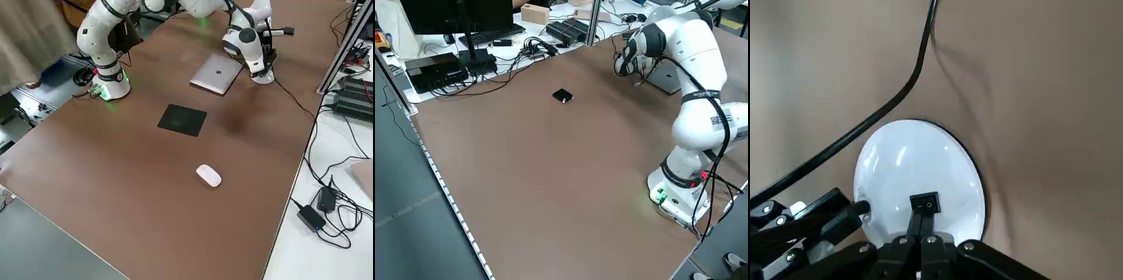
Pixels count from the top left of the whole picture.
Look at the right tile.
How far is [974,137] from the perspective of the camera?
17.5 centimetres

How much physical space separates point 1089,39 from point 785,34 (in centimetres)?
37.2

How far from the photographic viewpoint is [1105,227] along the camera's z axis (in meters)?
0.13

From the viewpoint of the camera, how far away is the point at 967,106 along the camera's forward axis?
0.18 m

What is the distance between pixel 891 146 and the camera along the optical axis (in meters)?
0.20

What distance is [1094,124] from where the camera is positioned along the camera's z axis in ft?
0.44

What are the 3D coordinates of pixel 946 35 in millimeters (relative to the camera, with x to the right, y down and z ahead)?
(8, -86, 183)

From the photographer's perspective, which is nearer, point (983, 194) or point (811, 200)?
point (983, 194)

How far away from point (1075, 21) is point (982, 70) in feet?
0.21

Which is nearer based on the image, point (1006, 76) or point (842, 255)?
point (842, 255)

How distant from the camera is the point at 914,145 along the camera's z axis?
191 millimetres

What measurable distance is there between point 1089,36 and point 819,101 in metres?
0.28

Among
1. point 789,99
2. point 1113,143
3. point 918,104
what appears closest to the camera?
point 1113,143

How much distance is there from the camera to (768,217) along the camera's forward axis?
0.17 m

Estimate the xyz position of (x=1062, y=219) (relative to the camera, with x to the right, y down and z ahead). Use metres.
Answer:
(0.081, 0.051, 0.145)

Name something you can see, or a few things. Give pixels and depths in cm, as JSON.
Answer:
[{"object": "black switch", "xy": [924, 204], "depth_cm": 17.9}]

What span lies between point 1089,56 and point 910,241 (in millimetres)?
146

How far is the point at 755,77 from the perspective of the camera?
38.1 cm
